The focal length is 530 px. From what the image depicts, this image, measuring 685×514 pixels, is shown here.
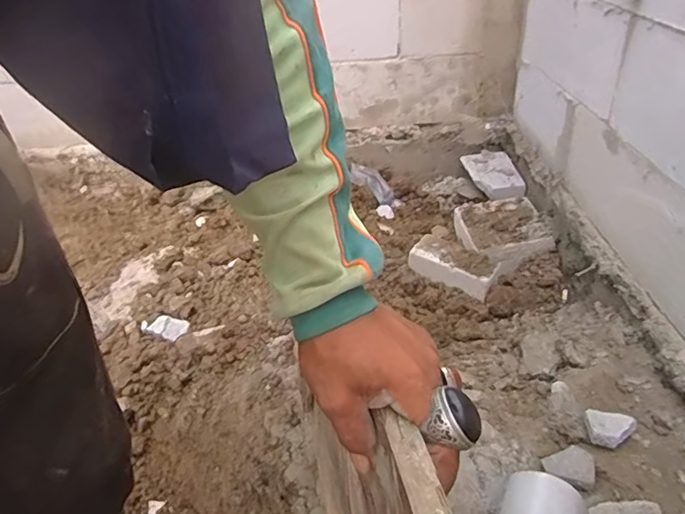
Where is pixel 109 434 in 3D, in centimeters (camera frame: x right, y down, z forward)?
(-23.3, 17.7, 53.2)

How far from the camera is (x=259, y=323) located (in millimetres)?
1063

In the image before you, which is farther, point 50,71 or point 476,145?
point 476,145

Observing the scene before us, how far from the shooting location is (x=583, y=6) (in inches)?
42.99

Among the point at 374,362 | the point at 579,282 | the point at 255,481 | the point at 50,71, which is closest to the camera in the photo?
the point at 50,71

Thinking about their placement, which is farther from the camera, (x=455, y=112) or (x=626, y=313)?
(x=455, y=112)

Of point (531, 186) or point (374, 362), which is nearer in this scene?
point (374, 362)

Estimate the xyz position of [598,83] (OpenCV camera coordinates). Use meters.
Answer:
(0.507, -0.343, 1.055)

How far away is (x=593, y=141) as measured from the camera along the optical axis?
107.8 centimetres

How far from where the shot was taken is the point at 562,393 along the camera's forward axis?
0.851m

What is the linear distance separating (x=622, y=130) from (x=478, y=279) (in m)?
0.408

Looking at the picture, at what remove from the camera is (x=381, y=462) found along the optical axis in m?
0.346

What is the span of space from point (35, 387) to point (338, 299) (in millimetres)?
280

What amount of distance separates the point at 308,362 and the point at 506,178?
4.326 feet

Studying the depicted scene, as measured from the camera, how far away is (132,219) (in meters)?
1.506

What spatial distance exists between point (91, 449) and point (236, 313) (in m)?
0.581

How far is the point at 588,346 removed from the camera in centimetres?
93.9

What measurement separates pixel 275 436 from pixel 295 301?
56.4 centimetres

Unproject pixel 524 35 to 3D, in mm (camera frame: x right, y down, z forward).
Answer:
(492, -597, 1436)

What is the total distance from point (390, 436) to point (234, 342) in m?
0.741

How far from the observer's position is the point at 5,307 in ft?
1.357

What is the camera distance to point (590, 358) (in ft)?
3.007

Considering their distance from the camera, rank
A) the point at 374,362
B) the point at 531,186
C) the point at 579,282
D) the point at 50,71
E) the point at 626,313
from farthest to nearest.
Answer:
the point at 531,186, the point at 579,282, the point at 626,313, the point at 374,362, the point at 50,71
